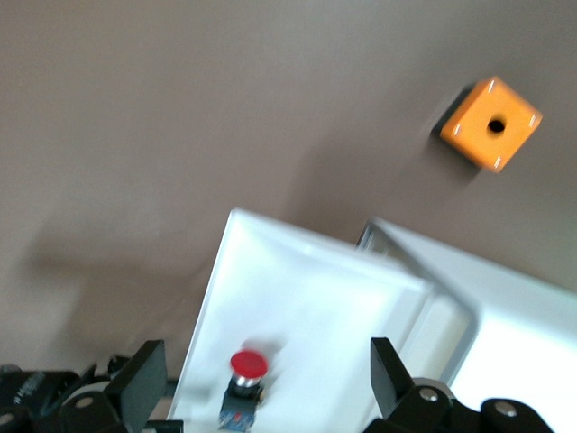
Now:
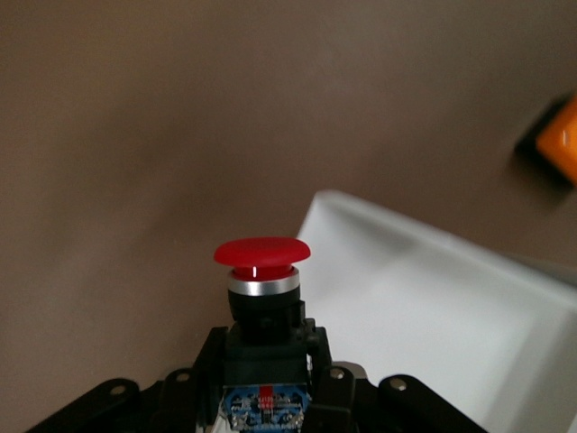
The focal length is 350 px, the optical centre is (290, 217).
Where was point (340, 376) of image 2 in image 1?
on the gripper
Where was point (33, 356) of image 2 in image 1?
[65, 322]
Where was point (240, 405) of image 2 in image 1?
moved
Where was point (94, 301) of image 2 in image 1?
[102, 280]
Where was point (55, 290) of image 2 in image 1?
[72, 273]
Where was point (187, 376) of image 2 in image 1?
on the gripper
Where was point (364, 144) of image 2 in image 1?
[299, 140]
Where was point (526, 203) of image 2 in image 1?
[443, 178]
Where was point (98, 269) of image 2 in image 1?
[101, 256]
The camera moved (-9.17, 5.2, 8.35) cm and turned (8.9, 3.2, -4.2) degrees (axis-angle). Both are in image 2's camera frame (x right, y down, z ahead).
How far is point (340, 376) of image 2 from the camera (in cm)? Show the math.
In image 1: it moves with the camera, so can't triangulate
Estimated depth ≈ 11.4 cm
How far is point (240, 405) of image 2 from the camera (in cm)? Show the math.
In image 1: it moved, so can't triangulate
Estimated depth ≈ 13.1 cm
